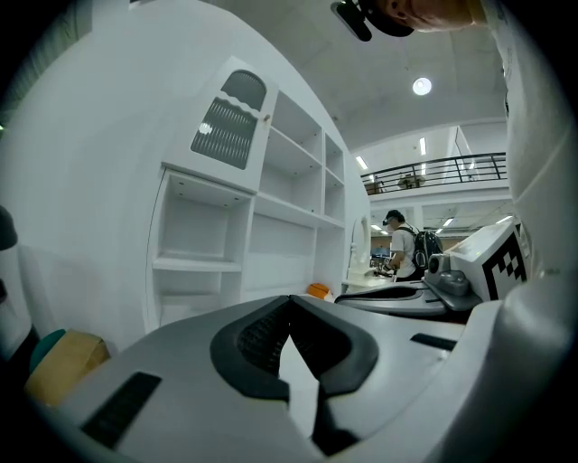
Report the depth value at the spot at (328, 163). 117 cm
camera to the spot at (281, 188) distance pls 92 cm
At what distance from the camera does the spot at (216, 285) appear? 61 cm
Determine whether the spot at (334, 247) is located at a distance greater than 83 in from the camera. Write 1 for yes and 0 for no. 0
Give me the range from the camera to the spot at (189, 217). 54 cm
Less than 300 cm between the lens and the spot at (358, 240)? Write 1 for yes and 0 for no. 1
